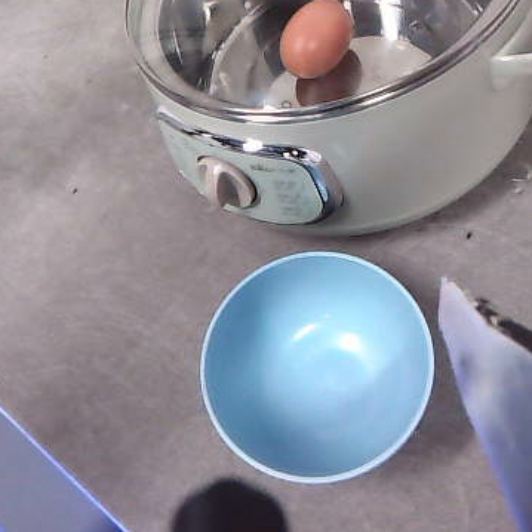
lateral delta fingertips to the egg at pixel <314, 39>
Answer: 0.062 metres right
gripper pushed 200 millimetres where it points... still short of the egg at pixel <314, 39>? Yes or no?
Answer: Yes
